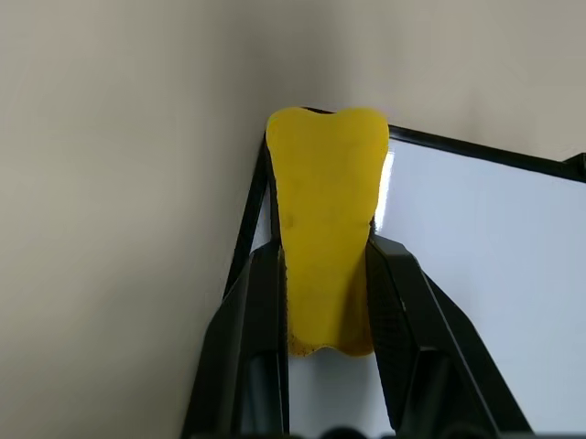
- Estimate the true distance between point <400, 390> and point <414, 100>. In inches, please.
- 4.2 inches
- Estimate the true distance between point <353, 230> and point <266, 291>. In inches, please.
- 1.2 inches
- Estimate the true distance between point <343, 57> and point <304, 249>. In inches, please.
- 3.2 inches
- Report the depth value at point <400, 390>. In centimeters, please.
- 6.8 centimeters
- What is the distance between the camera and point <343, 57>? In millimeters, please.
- 135 millimeters
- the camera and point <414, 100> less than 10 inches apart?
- Yep
